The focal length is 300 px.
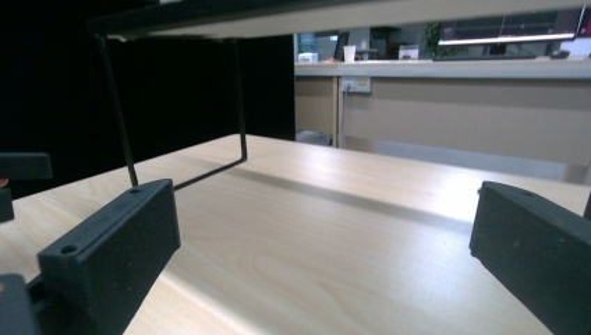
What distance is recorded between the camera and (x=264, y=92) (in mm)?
1273

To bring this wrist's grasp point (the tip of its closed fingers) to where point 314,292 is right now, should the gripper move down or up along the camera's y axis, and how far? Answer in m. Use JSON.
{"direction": "down", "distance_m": 0.088}

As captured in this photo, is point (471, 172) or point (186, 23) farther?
point (471, 172)

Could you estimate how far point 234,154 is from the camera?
553mm

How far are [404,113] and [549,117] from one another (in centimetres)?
63.3

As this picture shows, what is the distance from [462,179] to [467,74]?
121.9cm

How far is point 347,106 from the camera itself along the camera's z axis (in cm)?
193.3

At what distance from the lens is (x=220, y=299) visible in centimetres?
22.5

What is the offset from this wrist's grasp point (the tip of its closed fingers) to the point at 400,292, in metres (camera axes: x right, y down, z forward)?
(0.069, 0.086, 0.112)

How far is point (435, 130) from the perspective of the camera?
5.244 feet

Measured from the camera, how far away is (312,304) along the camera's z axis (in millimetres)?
217

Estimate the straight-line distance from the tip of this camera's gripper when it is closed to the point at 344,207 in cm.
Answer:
24.9

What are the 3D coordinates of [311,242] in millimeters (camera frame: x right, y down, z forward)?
(15, 71, 290)

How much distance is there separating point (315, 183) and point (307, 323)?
0.235 meters

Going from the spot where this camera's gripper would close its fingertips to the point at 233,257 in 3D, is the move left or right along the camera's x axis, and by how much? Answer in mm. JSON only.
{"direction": "left", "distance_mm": 64}

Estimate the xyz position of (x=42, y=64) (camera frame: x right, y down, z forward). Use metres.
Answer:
(-0.533, -0.216, 0.635)

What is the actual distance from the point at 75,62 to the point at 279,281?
28.91 inches

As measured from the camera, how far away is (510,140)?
1.378m

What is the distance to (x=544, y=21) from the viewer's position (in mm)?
1588

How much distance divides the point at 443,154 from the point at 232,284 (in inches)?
64.32

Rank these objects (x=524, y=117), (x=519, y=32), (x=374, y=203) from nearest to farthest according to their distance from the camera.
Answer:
(x=374, y=203) → (x=524, y=117) → (x=519, y=32)

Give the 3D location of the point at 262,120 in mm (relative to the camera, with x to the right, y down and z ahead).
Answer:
(-138, -198, 1283)

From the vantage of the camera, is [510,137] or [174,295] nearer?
[174,295]

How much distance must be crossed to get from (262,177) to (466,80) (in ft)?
4.536

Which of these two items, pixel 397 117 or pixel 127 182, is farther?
pixel 397 117

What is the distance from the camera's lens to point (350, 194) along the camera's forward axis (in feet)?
1.261

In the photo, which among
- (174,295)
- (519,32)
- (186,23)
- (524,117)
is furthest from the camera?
(519,32)
